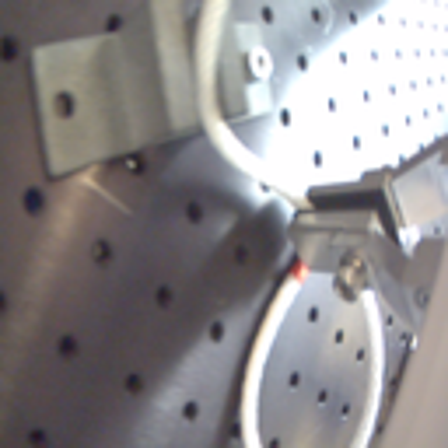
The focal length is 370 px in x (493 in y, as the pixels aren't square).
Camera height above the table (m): 0.108
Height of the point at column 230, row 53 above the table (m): 0.028
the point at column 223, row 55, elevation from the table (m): 0.028
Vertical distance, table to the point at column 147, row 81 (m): 0.020
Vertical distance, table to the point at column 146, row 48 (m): 0.022
